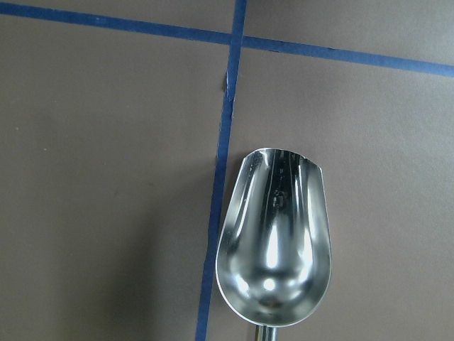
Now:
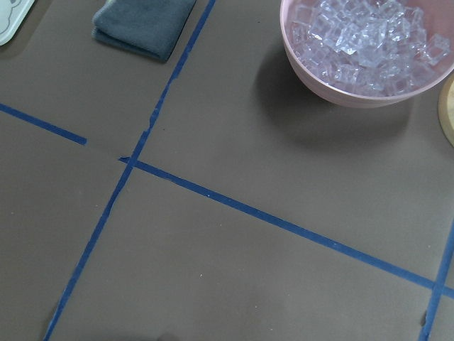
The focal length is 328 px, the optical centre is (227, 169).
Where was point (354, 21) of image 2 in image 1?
out of view
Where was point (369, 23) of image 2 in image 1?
out of view
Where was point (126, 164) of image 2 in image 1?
out of view
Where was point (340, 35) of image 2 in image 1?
out of view
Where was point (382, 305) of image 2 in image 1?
[173, 80]
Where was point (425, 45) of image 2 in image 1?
out of view
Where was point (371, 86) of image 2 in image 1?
out of view
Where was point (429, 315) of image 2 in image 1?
[230, 77]
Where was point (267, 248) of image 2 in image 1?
[10, 49]
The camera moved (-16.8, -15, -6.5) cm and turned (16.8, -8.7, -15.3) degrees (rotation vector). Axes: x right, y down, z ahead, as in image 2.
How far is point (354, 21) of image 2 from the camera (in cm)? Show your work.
Match in image 1: out of view, so can't triangulate
Estimated depth ≈ 38.6 cm
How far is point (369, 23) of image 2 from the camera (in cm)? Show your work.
Match in image 1: out of view, so can't triangulate
Estimated depth ≈ 38.3 cm
